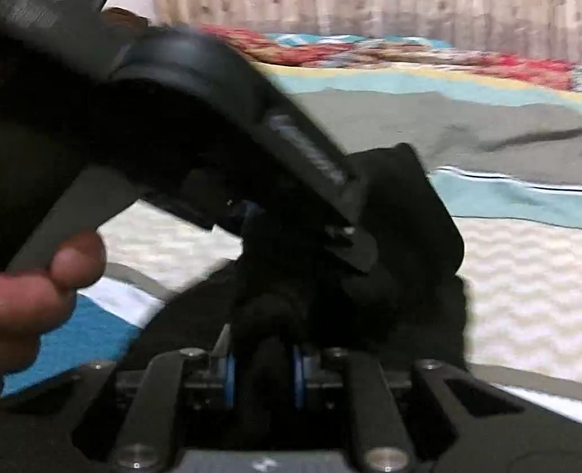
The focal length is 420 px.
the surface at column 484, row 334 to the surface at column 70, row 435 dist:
37 cm
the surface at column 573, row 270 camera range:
41 cm
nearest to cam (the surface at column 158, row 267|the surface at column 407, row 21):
The surface at column 158, row 267
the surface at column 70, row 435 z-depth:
5 cm
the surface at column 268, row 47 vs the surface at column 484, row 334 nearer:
The surface at column 484, row 334
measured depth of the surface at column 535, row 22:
98 cm
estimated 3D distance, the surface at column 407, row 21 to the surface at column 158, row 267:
107 cm
